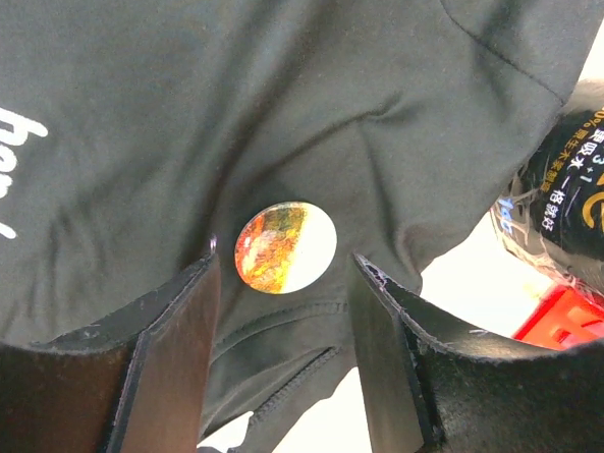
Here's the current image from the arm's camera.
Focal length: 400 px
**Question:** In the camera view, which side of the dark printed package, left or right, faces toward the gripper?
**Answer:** Left

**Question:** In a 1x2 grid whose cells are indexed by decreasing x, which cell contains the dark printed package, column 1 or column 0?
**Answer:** Column 0

